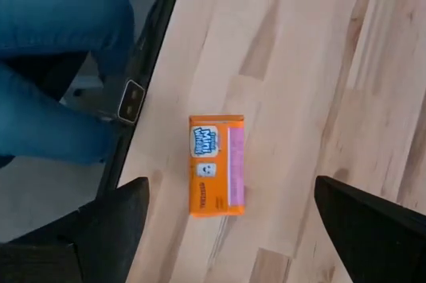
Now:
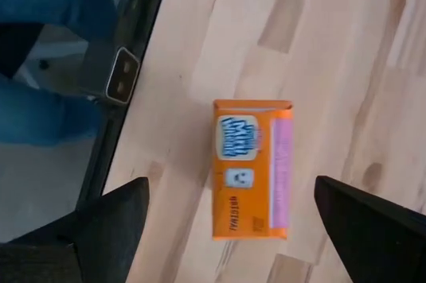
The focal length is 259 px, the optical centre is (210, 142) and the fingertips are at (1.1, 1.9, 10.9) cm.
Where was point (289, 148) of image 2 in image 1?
[242, 148]
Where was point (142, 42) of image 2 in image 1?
[146, 76]
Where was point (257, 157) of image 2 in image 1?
[218, 154]
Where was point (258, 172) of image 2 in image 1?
[219, 165]
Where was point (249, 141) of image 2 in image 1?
[212, 143]
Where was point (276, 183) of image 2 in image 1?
[231, 173]
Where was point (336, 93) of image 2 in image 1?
[304, 111]
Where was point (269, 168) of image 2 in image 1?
[227, 162]
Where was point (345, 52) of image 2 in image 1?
[310, 78]
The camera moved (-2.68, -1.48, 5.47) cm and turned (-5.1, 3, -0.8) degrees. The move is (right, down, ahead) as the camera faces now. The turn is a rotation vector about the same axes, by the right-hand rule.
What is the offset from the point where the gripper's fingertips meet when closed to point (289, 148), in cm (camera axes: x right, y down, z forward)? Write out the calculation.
Match in image 1: (242, 148)
Lens distortion: small
Corrected for the turn = (242, 148) rotated by (5.1, -3, 0.8) degrees = (228, 125)
Disparity in x = 228 - 289 = -61 px
Pixels from centre = 228 - 210 = 18 px
Depth = (focal length * move right - pixels from centre * move ahead) / disparity = (259 * (-2.68) - 18 * 5.47) / (-61) = (-694.12 - 98.46) / (-61) = -792.58 / (-61) = 13.0 cm
Right of the camera = (x - centre x) * depth / focal length = (289 - 210) * 13.0 / 259 = 4.0 cm
Down from the camera = (y - centre y) * depth / focal length = (148 - 142) * 13.0 / 259 = 0.3 cm
From the fingertips = (right, down, depth) - fingertips = (4.0, 0.3, 13.0) - (1.1, 1.9, 10.9) = (2.9, -1.6, 2.1) cm
Is that point where the fingertips would close? no
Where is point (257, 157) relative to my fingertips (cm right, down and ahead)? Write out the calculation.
Match in image 1: (218, 154)
Lens distortion: small
Corrected for the turn = (218, 154) rotated by (5.1, -3, 0.8) degrees = (204, 131)
Disparity in x = 204 - 257 = -53 px
Pixels from centre = 204 - 210 = -6 px
Depth = (focal length * move right - pixels from centre * move ahead) / disparity = (259 * (-2.68) - (-6) * 5.47) / (-53) = (-694.12 - (-32.82)) / (-53) = -661.3 / (-53) = 12.5 cm
Right of the camera = (x - centre x) * depth / focal length = (257 - 210) * 12.5 / 259 = 2.3 cm
Down from the camera = (y - centre y) * depth / focal length = (157 - 142) * 12.5 / 259 = 0.7 cm
From the fingertips = (right, down, depth) - fingertips = (2.3, 0.7, 12.5) - (1.1, 1.9, 10.9) = (1.2, -1.2, 1.6) cm
Is that point where the fingertips would close? no
